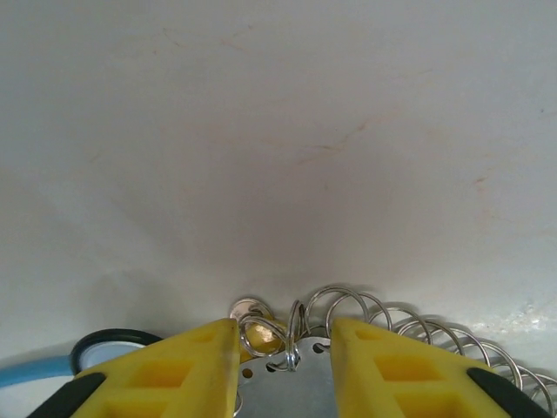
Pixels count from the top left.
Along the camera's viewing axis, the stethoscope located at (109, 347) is 120 mm out.
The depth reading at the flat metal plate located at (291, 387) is 132 mm.
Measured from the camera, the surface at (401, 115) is 112 mm away.
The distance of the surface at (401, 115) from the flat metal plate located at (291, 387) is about 108 mm.
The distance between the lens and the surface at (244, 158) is 123 mm.
